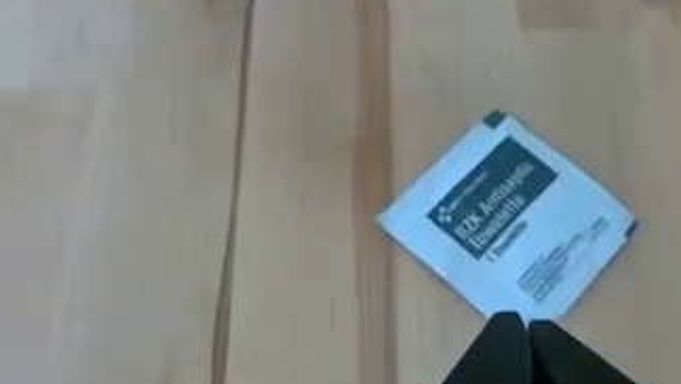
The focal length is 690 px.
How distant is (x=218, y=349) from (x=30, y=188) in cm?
7.2

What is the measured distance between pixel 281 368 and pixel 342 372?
0.015 m

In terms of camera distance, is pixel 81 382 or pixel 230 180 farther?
pixel 230 180

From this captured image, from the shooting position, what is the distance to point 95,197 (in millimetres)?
204

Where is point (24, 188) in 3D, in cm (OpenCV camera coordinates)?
(-8.5, 0.0, 20.7)

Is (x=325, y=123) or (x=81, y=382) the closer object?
(x=81, y=382)

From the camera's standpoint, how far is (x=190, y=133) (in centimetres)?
21.2

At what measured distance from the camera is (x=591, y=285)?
0.180 metres

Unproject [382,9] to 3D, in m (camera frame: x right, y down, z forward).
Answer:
(0.015, -0.060, 0.231)

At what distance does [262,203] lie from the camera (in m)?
0.200

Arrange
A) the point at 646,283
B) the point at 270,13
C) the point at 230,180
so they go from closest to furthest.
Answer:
the point at 646,283
the point at 230,180
the point at 270,13

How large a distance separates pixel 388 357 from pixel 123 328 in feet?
0.223

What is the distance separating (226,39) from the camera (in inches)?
8.99

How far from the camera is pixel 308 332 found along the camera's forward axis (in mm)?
181

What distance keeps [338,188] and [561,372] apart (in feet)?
0.410

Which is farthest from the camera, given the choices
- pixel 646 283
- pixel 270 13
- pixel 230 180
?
pixel 270 13

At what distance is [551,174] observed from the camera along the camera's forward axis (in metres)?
0.196

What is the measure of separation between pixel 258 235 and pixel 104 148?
0.173 feet

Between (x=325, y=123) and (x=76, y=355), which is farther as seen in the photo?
(x=325, y=123)

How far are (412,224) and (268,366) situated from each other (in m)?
0.054

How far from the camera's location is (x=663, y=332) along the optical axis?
17.2cm

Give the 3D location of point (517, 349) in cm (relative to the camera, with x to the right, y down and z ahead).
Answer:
(2.4, 2.1, 8.9)

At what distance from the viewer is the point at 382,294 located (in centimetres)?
18.4
